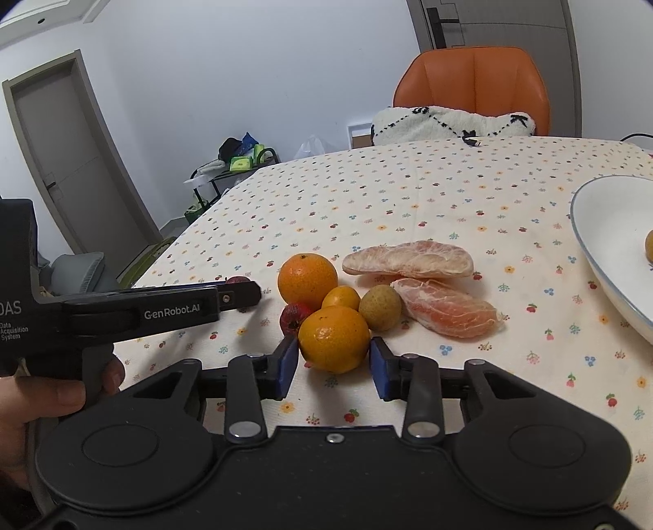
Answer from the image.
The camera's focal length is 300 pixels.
Of the spot at x=147, y=228 and the peeled pink citrus segments at x=441, y=287, the shallower in depth is the peeled pink citrus segments at x=441, y=287.
The estimated distance from the spot at x=181, y=211 to the peeled pink citrus segments at x=441, y=287 is 2.79 metres.
In camera coordinates, the spot at x=165, y=215 has a depth of 2.58 metres.
